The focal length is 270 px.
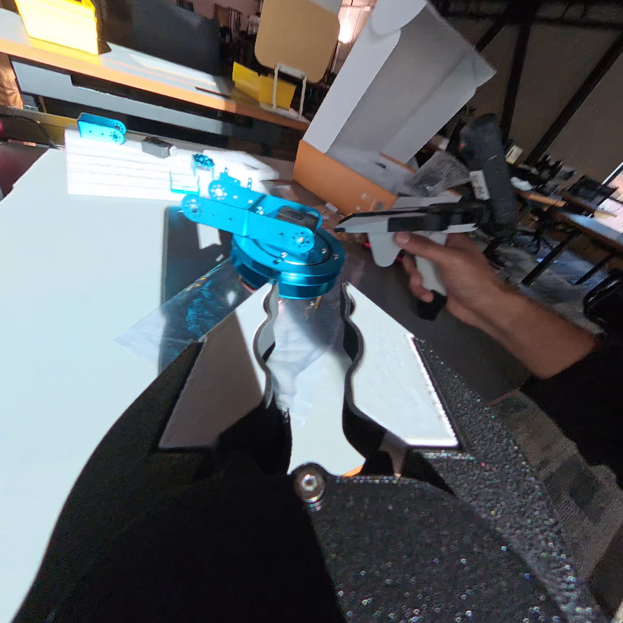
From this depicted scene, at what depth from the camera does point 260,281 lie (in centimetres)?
25.5

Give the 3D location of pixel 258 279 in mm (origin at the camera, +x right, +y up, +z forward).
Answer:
(-50, 31, 256)

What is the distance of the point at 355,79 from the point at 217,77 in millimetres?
1484

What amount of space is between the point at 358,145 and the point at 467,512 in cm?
83.5

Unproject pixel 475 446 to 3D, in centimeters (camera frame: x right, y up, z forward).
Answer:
(3.8, -3.1, 6.2)

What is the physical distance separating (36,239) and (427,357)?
0.39m

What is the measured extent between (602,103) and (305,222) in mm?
6895

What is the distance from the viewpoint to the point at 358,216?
342 millimetres

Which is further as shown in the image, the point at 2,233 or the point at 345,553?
the point at 2,233

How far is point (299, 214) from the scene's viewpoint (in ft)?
0.89

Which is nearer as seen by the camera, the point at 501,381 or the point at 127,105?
the point at 501,381

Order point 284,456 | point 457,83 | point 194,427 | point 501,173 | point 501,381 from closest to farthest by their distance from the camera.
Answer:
point 194,427 < point 284,456 < point 501,173 < point 501,381 < point 457,83

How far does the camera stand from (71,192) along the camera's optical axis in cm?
35.5

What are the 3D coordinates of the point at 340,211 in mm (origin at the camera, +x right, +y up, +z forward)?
(64, 220, 585)

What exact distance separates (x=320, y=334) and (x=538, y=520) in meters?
0.26

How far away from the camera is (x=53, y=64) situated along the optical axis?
2.816 ft

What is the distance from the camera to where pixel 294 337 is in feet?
0.94

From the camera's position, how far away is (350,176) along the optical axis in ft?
1.78

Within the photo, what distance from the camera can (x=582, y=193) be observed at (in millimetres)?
3392

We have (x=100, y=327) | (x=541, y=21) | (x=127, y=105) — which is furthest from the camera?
(x=541, y=21)

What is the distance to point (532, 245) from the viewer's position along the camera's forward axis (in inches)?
152.15

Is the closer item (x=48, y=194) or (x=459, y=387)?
(x=459, y=387)

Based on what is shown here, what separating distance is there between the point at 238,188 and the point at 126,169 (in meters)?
0.29
